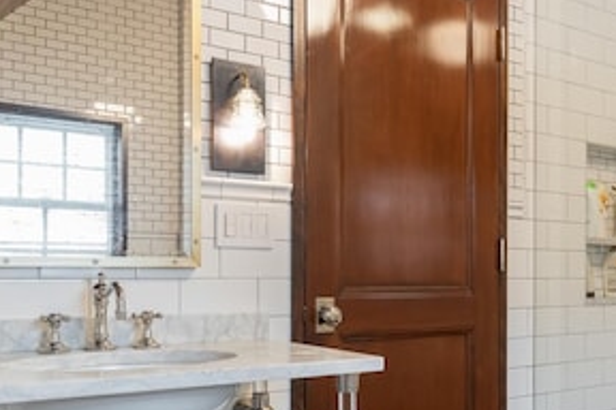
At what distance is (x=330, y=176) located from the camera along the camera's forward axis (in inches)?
87.7

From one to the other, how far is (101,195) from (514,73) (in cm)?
148

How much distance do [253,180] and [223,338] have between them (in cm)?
43

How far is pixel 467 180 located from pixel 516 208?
254 millimetres

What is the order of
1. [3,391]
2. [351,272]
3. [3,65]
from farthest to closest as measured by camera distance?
[351,272] → [3,65] → [3,391]

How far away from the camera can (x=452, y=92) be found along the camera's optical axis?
247cm

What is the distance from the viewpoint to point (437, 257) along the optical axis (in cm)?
240

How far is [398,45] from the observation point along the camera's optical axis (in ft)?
7.82

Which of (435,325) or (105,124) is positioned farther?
(435,325)

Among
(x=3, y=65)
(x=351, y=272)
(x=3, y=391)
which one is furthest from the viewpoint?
(x=351, y=272)

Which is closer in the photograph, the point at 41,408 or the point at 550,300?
the point at 41,408

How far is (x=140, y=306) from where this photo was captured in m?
1.96

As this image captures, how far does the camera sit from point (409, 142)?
237cm

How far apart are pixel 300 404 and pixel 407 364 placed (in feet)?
1.29

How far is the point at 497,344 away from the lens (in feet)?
8.19

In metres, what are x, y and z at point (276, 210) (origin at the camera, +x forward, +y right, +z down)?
(2.14, -0.08, 0.02)

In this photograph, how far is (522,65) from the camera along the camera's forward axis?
104 inches

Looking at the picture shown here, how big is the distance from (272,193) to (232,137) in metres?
0.19

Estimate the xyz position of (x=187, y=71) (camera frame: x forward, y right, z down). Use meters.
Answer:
(2.04, -0.30, -0.34)

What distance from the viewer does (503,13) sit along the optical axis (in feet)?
8.54

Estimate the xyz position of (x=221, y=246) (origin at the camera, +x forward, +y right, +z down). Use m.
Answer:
(2.07, -0.22, 0.11)

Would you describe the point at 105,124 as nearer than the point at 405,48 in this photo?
Yes

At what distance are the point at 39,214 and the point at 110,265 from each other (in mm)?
191
